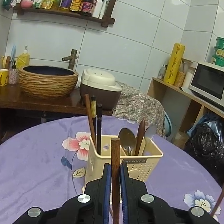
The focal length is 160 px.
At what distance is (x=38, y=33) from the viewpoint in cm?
101.6

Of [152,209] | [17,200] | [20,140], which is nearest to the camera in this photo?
[152,209]

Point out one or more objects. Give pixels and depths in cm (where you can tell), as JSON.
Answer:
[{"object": "desk", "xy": [23, 160], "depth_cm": 38.5}, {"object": "brown chopstick", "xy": [115, 202]}]

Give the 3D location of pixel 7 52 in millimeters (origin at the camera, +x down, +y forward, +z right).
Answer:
(-476, 982, -796)

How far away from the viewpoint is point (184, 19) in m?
1.29

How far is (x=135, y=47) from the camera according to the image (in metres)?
1.29

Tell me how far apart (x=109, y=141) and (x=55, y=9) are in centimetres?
106.0

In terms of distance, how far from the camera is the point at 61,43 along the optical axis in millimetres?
1106

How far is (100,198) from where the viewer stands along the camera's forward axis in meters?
0.08

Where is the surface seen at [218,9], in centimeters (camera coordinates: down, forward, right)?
(-91.0, 93.6, 88.9)

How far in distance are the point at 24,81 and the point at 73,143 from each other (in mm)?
507

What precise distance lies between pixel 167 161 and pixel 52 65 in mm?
1046

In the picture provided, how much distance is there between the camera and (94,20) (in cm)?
106.4

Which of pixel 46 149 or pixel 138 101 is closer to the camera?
pixel 46 149

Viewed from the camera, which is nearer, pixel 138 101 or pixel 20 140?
pixel 20 140

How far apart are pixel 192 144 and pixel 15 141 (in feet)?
2.97

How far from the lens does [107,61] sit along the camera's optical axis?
1.28 m

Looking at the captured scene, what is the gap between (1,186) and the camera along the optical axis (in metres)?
0.28
